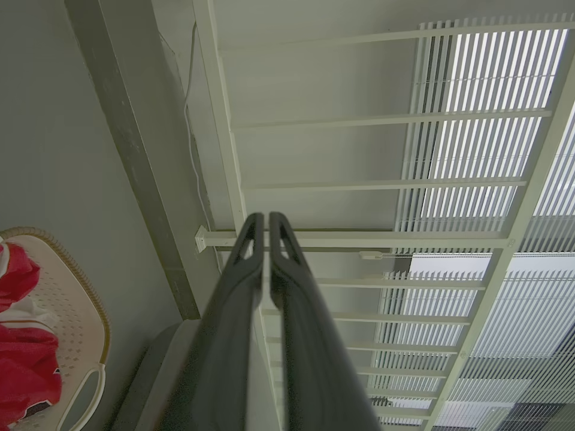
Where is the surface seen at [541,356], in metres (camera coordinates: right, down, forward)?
(1.150, 0.642, 1.415)

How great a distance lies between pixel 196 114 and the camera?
97.1 cm

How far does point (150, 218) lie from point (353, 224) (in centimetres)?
74.2

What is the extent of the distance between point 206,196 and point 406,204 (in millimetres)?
716

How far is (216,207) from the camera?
1.176 meters

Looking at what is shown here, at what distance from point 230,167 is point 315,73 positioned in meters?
0.399

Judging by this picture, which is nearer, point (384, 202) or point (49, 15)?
point (49, 15)

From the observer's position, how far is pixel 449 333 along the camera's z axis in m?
1.258

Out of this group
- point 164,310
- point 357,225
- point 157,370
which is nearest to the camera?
point 157,370

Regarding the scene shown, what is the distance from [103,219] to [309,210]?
722 mm

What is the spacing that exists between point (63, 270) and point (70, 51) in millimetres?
440

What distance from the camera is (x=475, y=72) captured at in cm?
80.5

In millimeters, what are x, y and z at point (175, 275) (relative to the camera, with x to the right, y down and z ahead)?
(-352, 189, 904)

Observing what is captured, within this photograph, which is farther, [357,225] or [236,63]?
[357,225]

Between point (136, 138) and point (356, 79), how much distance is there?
66.6 cm

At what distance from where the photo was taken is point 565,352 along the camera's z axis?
1.396 meters

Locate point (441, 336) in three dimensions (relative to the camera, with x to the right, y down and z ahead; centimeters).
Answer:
(62.6, 49.4, 127.2)

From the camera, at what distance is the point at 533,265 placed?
1171 millimetres

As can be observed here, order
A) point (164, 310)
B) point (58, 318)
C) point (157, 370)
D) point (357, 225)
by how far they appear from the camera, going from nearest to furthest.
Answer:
point (58, 318) → point (157, 370) → point (164, 310) → point (357, 225)

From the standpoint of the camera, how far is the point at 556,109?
72.5cm

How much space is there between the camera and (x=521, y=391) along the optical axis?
1.567 m

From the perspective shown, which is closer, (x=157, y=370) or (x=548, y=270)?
(x=157, y=370)

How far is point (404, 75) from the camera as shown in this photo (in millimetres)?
898
